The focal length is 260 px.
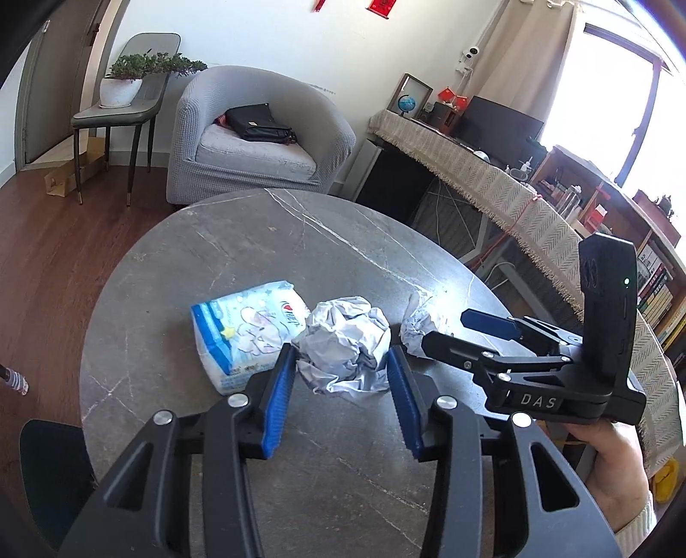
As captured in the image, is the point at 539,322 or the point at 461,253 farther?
the point at 461,253

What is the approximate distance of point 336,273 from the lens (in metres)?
0.242

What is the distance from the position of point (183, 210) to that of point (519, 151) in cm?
144.7

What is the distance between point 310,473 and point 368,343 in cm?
7.9

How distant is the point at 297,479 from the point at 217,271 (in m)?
0.151

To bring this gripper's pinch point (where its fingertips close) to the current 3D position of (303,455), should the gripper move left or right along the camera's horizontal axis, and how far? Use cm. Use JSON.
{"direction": "left", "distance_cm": 1.9}

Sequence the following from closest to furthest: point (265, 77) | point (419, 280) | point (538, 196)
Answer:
point (419, 280) → point (538, 196) → point (265, 77)

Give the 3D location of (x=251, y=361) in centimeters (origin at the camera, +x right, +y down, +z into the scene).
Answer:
(-4.6, 4.0, 12.7)

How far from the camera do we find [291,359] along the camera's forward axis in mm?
104

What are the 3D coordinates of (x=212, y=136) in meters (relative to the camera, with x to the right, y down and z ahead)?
(-0.488, -0.564, 0.802)

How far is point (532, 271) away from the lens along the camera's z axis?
90.8cm

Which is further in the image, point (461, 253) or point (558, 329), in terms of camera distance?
point (461, 253)

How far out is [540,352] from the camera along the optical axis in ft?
0.535

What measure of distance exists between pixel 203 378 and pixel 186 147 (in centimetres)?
89.4

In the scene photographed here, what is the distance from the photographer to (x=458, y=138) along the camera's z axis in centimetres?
139.0

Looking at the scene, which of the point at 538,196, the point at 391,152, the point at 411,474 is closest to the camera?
the point at 411,474

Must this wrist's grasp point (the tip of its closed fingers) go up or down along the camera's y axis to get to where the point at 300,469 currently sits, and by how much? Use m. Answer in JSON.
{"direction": "down", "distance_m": 0.060}

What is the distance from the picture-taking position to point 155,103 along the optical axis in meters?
0.750

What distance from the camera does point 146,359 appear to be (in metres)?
0.113

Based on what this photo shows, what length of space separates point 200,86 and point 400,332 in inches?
40.32

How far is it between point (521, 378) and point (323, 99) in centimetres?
132.7

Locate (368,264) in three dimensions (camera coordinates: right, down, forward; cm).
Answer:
(2.9, -2.1, 27.7)

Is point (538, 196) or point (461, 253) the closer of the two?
point (538, 196)

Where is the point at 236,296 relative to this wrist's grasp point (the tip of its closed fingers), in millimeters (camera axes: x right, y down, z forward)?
(-63, -27, 20)

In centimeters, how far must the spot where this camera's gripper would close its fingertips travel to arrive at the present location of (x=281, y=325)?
3.9

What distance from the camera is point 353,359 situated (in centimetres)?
9.9

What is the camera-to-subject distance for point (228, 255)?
199 millimetres
